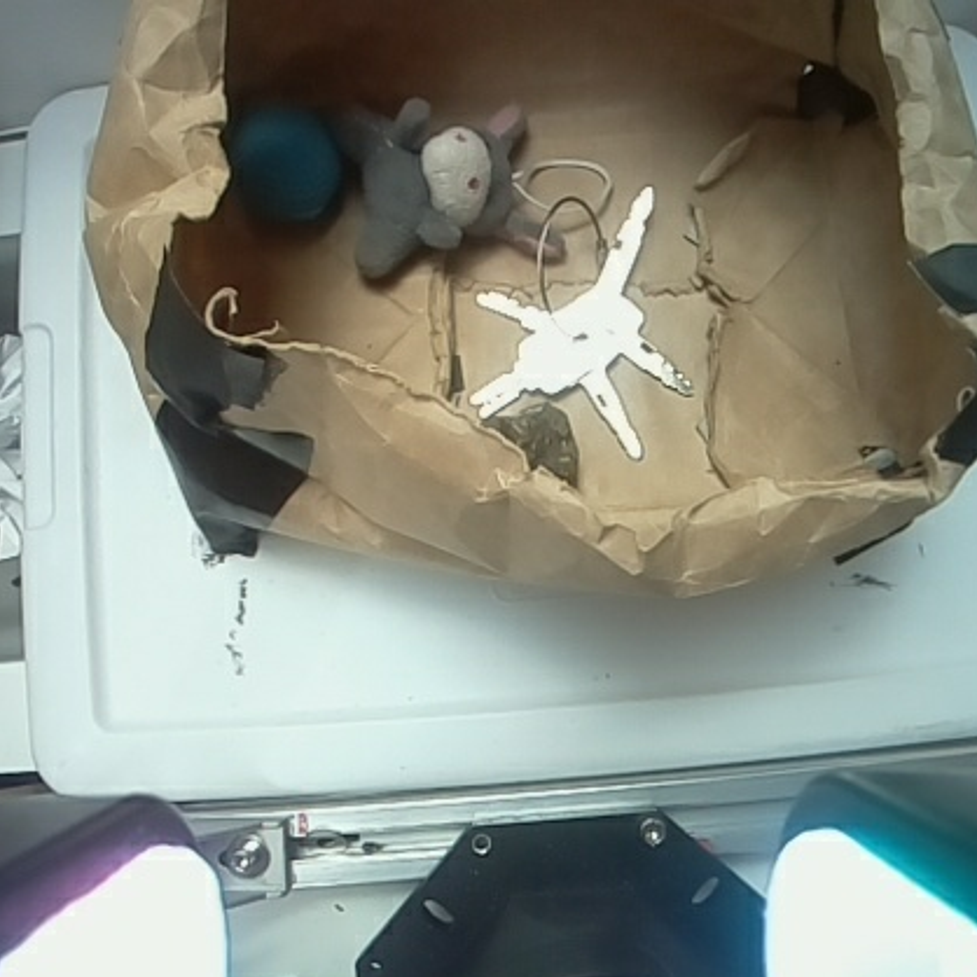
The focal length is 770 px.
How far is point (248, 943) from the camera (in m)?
0.29
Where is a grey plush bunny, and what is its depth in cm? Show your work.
Position in the image: (440, 188)
Edges: (426, 104), (450, 249)
Span in pixels = √((450 − 426)² + (249 − 104)²) = 147 px
Physical span ≈ 5.0 cm
Distance from the camera = focal length × physical span ÷ span in pixels = 770 × 5.0 ÷ 147 = 26.2 cm
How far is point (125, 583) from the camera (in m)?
0.30
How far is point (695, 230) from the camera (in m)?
0.30
